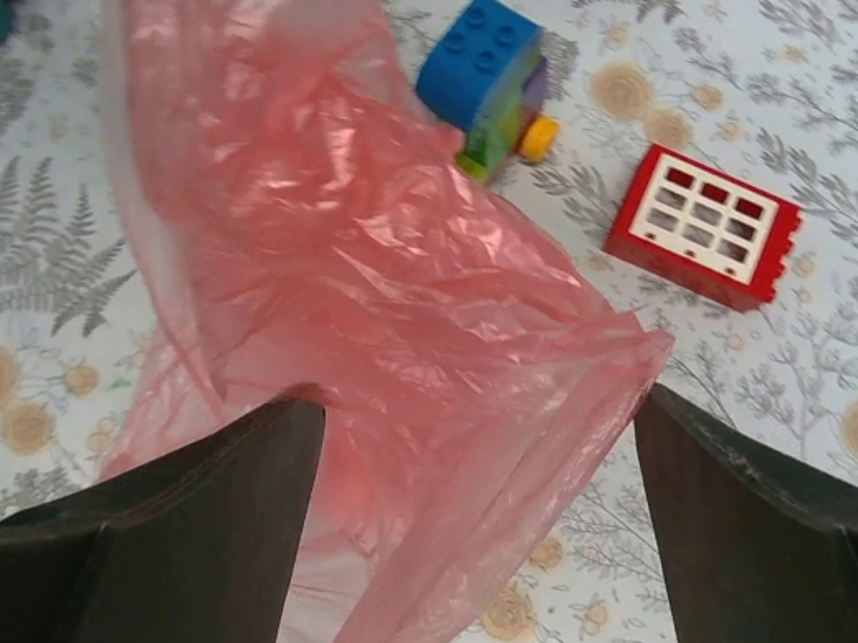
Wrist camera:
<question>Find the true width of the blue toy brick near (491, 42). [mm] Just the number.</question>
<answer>35</answer>
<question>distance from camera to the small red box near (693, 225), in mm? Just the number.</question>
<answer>373</answer>
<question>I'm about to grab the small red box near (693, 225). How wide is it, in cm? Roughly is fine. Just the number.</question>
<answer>7</answer>
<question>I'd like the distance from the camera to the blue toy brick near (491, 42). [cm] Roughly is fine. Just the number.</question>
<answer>29</answer>
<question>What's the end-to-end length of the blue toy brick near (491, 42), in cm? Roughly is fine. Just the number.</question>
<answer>6</answer>
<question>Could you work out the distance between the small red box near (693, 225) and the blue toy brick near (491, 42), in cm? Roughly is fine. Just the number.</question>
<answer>16</answer>
